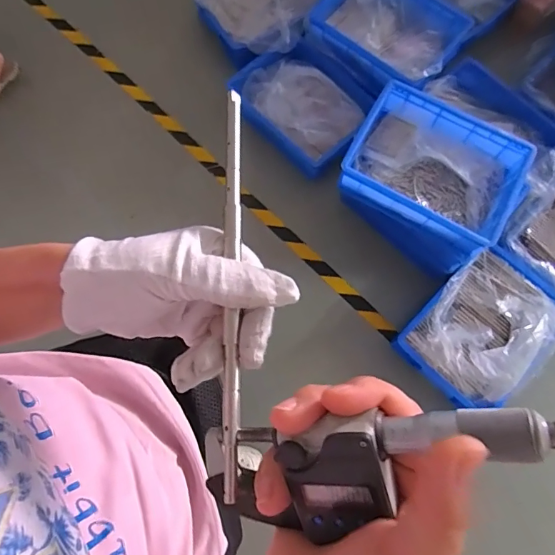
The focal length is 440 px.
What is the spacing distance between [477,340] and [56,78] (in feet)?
4.806

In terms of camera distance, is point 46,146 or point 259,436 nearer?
point 259,436

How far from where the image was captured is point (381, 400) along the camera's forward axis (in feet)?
0.584

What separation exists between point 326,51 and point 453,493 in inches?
54.31

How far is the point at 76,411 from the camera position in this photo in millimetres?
321

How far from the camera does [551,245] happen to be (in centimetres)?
119.7

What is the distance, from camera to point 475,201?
3.512 ft

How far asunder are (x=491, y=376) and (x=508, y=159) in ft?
1.722

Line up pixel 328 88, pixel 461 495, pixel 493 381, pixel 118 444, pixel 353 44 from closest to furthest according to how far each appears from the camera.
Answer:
pixel 461 495, pixel 118 444, pixel 493 381, pixel 353 44, pixel 328 88

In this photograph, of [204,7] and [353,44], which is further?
[204,7]

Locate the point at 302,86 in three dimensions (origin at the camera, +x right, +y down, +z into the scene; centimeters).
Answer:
(7.9, -60.2, 139.7)

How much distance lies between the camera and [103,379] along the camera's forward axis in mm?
398

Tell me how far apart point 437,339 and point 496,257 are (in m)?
0.289

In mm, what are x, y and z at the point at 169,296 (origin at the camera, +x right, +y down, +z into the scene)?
(-53, 9, 217)

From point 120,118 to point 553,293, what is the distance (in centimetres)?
136.8

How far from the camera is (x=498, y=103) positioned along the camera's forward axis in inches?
51.61

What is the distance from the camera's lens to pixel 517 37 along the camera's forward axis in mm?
1371

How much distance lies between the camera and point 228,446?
20.0 centimetres

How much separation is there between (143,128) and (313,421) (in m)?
1.427

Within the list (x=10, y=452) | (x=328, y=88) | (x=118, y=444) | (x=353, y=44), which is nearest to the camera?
(x=10, y=452)

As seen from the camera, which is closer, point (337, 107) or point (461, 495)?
point (461, 495)

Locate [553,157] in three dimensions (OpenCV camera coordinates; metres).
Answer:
(0.757, -0.329, 1.214)

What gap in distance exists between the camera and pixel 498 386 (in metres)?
1.058
